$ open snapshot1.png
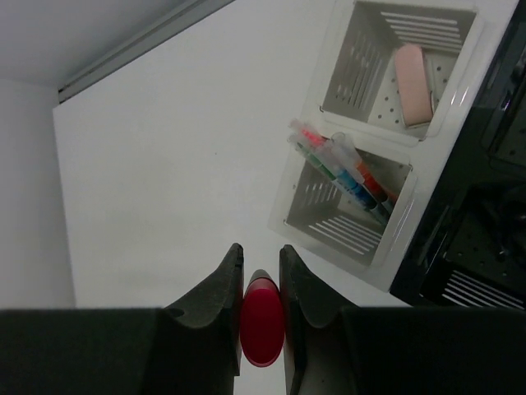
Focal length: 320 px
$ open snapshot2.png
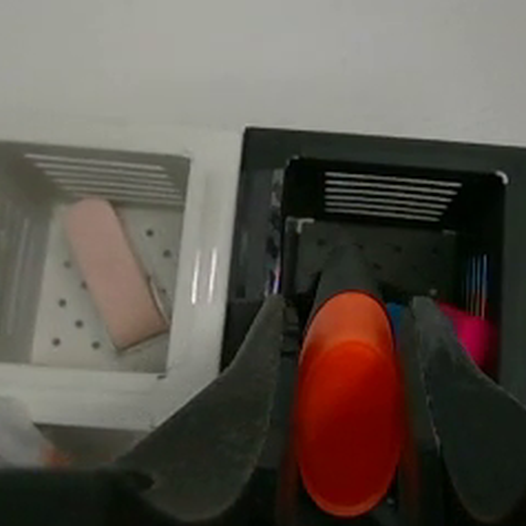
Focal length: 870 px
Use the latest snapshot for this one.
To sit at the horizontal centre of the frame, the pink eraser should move right.
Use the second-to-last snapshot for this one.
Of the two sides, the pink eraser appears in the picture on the right.
